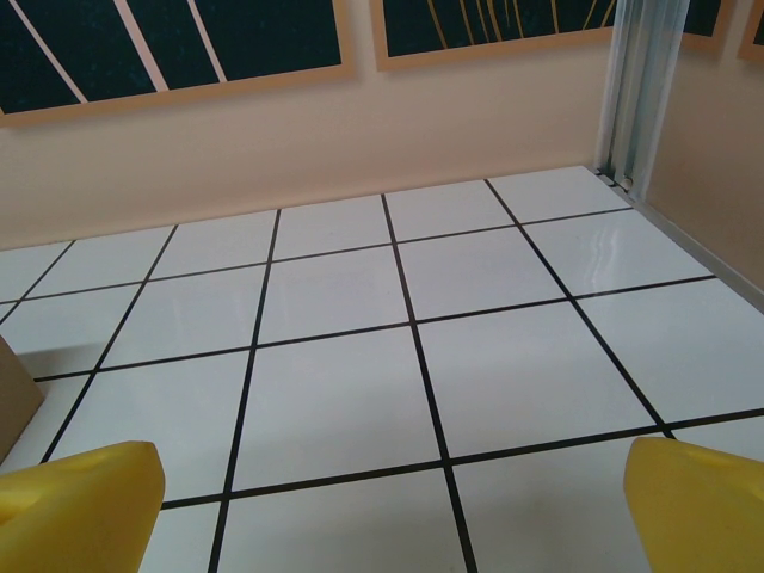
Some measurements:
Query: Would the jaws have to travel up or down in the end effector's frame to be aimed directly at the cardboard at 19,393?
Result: In the gripper frame, pointing straight at the cardboard at 19,393 requires the gripper to move down.
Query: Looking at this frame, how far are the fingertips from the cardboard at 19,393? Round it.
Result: The fingertips are 26 cm from the cardboard at 19,393.
